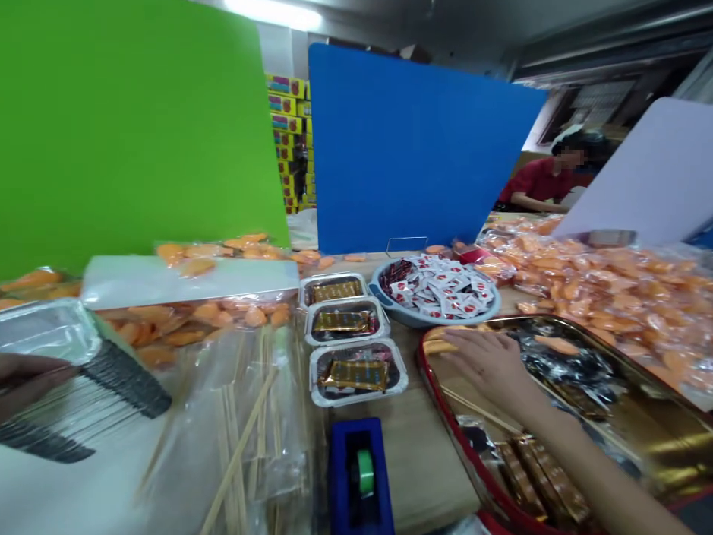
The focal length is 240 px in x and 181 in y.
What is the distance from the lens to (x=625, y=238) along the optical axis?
2.211 feet

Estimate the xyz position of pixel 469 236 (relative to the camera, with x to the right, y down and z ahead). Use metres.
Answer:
(0.435, -0.159, 0.881)

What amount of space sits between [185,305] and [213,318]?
0.067m

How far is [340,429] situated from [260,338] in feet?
0.726

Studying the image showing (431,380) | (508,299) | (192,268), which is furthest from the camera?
(508,299)

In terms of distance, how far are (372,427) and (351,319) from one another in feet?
0.617

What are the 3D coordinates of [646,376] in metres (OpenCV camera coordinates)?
(0.511, 0.254, 0.379)

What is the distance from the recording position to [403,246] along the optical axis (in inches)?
33.43

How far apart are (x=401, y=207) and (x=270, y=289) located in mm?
492

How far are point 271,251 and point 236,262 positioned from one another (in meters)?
0.110

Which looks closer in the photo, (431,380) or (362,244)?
(431,380)

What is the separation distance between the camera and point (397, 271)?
1.925 feet

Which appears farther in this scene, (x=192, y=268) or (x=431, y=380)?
(x=192, y=268)

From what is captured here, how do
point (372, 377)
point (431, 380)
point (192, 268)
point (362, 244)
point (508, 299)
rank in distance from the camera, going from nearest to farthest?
point (372, 377), point (431, 380), point (192, 268), point (508, 299), point (362, 244)

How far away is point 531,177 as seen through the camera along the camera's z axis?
148.5 centimetres

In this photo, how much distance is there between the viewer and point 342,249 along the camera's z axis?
79.9 cm

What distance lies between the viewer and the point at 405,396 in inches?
15.28

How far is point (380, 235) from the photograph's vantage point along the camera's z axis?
794mm

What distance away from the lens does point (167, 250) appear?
51.6 centimetres

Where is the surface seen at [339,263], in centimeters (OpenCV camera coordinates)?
(-5.1, -1.6, 76.0)

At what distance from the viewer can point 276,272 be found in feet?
1.758

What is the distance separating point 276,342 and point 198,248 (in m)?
0.330

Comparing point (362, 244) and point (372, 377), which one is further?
point (362, 244)
